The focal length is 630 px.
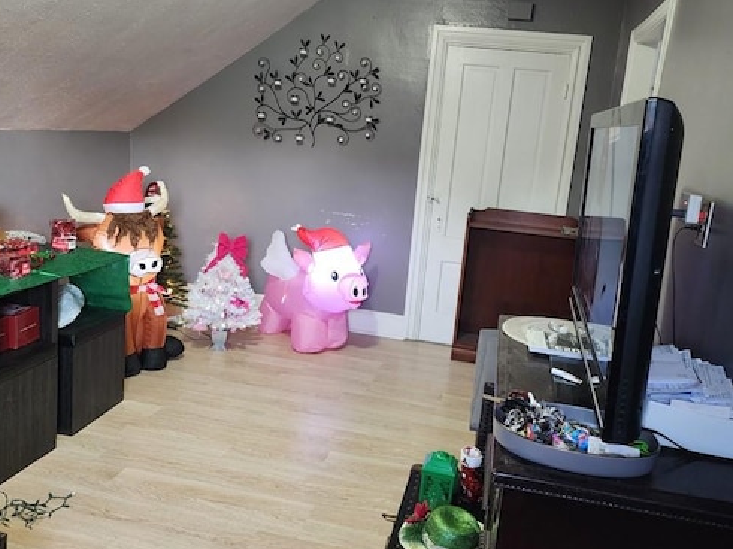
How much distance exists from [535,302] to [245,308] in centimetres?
170

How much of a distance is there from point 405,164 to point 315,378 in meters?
1.42

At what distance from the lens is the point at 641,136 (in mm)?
959

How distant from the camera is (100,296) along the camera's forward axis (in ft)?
9.35

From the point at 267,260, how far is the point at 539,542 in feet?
9.33

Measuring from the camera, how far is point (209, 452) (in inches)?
101

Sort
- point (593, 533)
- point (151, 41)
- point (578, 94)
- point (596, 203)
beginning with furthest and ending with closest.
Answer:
point (578, 94), point (151, 41), point (596, 203), point (593, 533)

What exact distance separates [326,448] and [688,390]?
1686mm

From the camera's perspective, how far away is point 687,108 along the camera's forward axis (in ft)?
6.64

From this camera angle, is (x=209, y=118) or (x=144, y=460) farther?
(x=209, y=118)

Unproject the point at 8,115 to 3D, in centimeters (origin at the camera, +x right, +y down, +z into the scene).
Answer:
(-165, -74, 300)

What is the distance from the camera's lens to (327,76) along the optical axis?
385cm

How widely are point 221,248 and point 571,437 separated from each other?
287 centimetres

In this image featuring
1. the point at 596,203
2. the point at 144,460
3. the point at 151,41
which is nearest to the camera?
the point at 596,203

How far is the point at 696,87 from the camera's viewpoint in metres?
1.94

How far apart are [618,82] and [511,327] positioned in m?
2.09

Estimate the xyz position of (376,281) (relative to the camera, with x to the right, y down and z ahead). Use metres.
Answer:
(0.07, 0.04, 4.07)

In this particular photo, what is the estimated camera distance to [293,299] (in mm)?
3808

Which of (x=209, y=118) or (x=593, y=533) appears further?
(x=209, y=118)

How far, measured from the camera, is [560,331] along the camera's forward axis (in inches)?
77.1

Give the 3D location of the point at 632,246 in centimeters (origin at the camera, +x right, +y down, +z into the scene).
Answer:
(42, -4, 98)

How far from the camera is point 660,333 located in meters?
2.03

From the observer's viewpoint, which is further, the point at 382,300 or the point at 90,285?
the point at 382,300
